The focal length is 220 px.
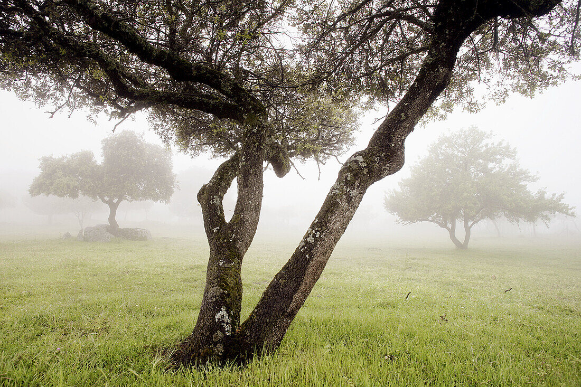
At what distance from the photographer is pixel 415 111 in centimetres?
384

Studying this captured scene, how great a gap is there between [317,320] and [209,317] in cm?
274

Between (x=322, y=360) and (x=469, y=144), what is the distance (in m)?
36.3

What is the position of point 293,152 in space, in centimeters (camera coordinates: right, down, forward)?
(12, -172, 924)

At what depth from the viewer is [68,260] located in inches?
543

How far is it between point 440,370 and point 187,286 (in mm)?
9344

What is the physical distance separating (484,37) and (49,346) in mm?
11764

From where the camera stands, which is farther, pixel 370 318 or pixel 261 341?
pixel 370 318

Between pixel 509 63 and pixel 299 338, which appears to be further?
pixel 509 63

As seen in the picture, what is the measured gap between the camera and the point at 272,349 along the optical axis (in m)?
3.13

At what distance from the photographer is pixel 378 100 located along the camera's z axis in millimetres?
6715

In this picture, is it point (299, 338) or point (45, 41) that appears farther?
point (45, 41)

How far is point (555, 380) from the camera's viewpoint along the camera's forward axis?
108 inches

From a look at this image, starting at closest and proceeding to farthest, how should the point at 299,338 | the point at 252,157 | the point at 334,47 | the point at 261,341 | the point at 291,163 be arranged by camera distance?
the point at 261,341
the point at 299,338
the point at 252,157
the point at 334,47
the point at 291,163

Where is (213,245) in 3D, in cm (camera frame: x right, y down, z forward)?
(-142, 95, 401)

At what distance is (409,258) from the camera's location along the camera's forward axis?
2152 centimetres

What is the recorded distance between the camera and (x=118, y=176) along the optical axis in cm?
2823

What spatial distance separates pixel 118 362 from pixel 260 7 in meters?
7.68

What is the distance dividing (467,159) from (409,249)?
46.8 feet

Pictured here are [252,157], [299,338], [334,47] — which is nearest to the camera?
[299,338]

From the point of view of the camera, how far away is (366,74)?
5.57m

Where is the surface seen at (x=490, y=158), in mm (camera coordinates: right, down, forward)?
(25967, -4596, 28391)

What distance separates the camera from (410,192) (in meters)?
31.9
